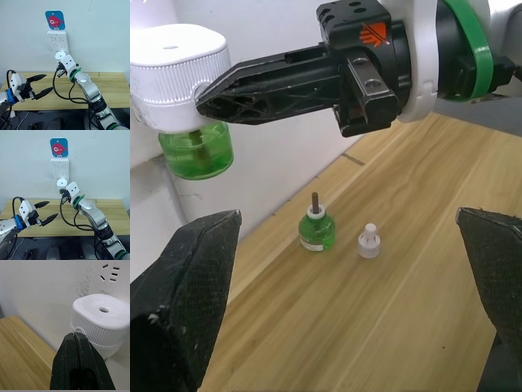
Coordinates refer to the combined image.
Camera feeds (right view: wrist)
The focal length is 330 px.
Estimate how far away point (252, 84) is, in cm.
15.5
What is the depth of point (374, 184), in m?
0.485
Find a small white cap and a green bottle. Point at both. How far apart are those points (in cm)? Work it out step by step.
Small white cap: at (368, 240), depth ≈ 37.6 cm
Green bottle: at (195, 150), depth ≈ 19.7 cm
Offset across the image ≈ 15.0 cm
Depth offset = 37.6 − 19.7 = 17.9 cm
Straight-line distance = √(offset across the image² + depth offset²) = √(15.0² + 17.9²) = 23.4 cm
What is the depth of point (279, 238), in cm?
41.2
